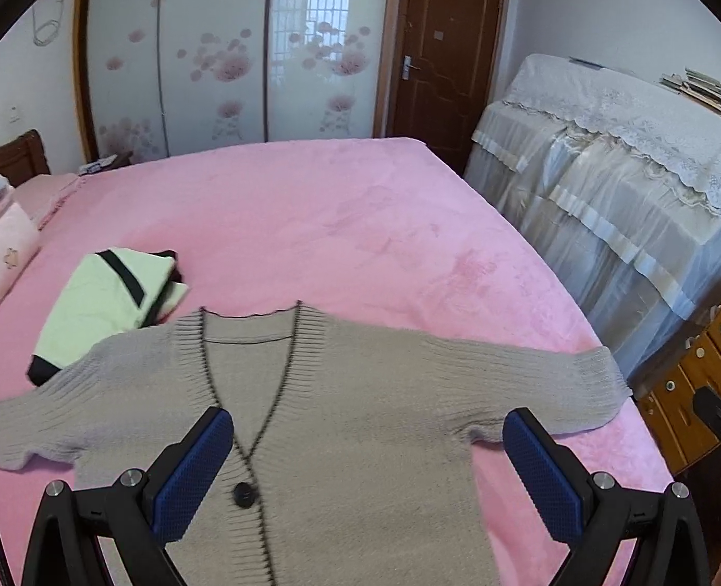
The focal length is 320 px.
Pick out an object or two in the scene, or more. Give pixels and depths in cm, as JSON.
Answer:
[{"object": "folded pale-green garment", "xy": [106, 305], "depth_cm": 45.3}, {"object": "grey knitted cardigan", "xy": [366, 436], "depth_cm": 35.6}, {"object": "pink bed", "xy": [325, 227], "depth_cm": 73.7}]

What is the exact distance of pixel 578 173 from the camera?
97.8 centimetres

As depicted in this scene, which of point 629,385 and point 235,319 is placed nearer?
point 235,319

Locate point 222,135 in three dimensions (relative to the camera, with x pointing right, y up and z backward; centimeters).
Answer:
(-90.0, 105.2, -181.7)

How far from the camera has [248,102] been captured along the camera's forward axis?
1712 mm

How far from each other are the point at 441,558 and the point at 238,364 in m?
0.358

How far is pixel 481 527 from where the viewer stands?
27.0 cm

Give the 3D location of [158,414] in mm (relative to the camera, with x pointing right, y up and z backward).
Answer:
(-264, -151, -342)

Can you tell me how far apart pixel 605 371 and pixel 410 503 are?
1.294 feet

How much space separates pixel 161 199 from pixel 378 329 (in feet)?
2.845

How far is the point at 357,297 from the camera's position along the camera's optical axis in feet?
1.801

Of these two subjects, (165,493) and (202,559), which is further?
(202,559)

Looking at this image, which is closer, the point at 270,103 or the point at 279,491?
the point at 279,491

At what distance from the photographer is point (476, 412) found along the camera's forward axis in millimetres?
362

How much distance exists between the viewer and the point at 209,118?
1.717 meters

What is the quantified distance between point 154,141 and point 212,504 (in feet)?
7.575

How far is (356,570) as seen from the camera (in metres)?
0.233

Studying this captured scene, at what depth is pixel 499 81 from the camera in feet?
7.253
